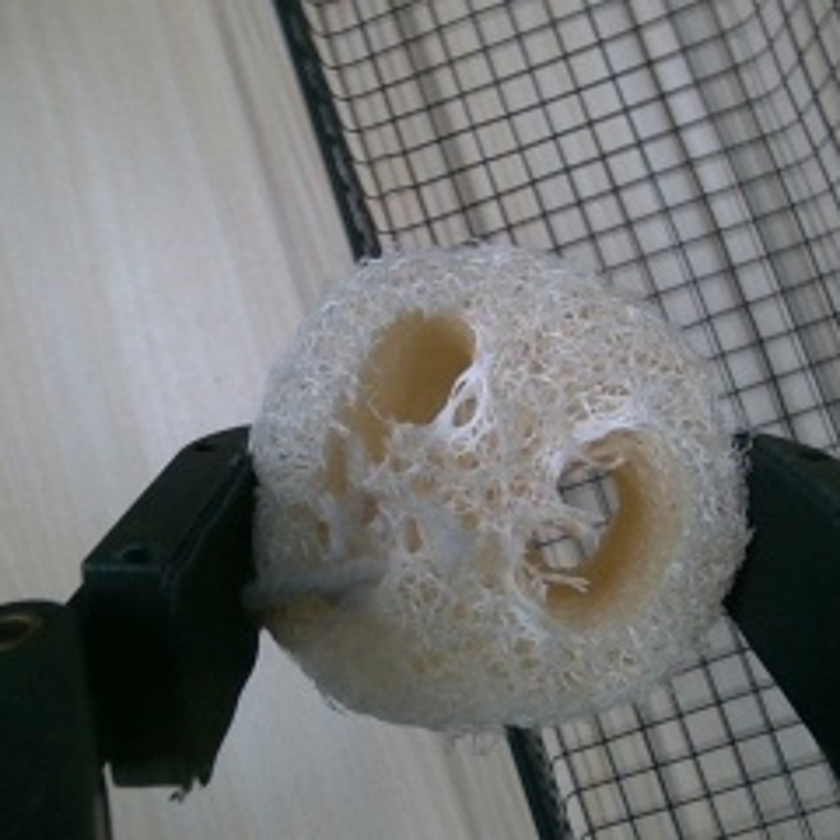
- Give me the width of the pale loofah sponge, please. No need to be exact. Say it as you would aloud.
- six centimetres
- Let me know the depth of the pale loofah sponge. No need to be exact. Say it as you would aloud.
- eight centimetres
